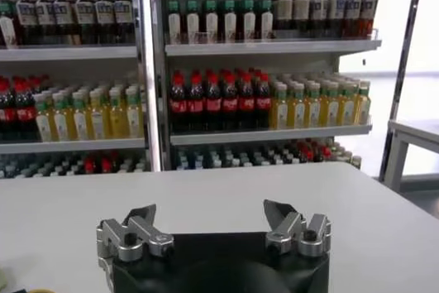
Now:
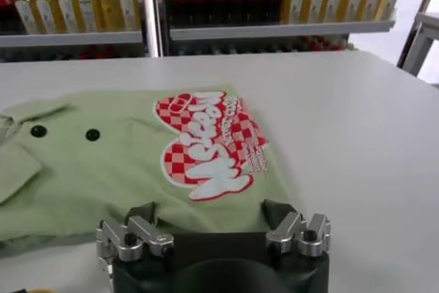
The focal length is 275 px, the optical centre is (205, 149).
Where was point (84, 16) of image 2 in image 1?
[94, 127]
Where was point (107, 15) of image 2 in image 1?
[114, 125]
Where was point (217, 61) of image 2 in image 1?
[210, 175]
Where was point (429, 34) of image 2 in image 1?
[403, 138]
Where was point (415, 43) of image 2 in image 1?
[393, 145]
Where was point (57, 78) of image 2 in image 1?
[63, 194]
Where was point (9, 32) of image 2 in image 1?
[25, 140]
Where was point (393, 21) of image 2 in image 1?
[370, 125]
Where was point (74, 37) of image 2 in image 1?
[83, 144]
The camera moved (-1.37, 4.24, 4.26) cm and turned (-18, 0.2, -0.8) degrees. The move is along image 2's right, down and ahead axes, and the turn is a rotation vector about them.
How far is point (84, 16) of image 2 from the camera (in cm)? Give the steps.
Match in image 1: (94, 127)
Lens distortion: small
With the camera's turn undone = (94, 127) rotated by (18, -0.2, 0.8) degrees = (85, 33)
Shift in y = 33 - 16 = 17 px
Pixels from centre = 33 - 149 = -116 px
Depth = (focal length * move down - pixels from centre * move ahead) / shift = (275 * 4.24 - (-116) * 4.26) / 17 = (1166 - (-494.16)) / 17 = 1660.16 / 17 = 97.7 cm
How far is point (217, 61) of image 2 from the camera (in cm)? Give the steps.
Match in image 1: (210, 175)
Lens distortion: small
With the camera's turn undone = (210, 175) rotated by (18, -0.2, 0.8) degrees = (209, 88)
Shift in y = 88 - 61 = 27 px
Pixels from centre = 88 - 149 = -61 px
Depth = (focal length * move down - pixels from centre * move ahead) / shift = (275 * 4.24 - (-61) * 4.26) / 27 = (1166 - (-259.86)) / 27 = 1425.86 / 27 = 52.8 cm
